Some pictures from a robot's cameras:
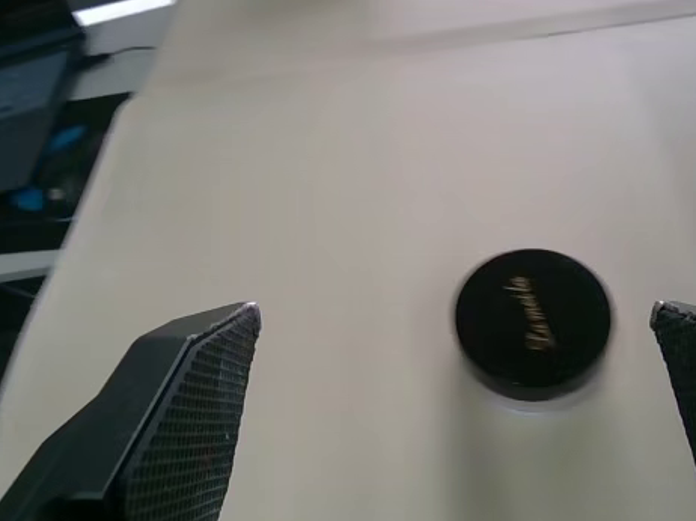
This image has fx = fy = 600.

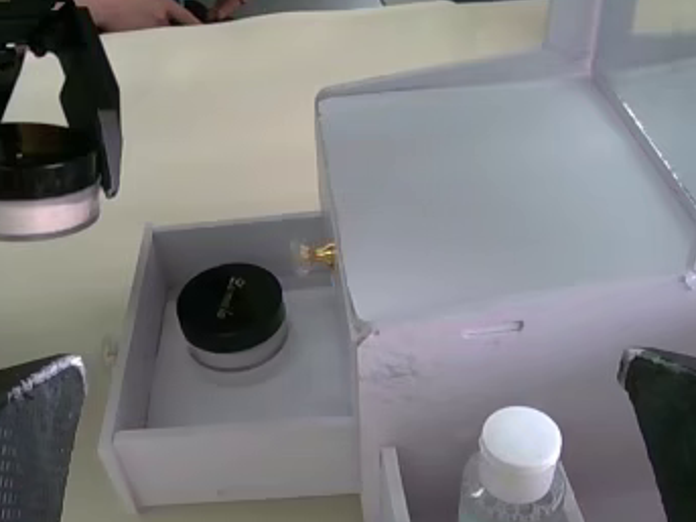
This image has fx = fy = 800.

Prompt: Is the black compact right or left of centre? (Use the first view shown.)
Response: right

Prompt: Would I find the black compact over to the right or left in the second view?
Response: left

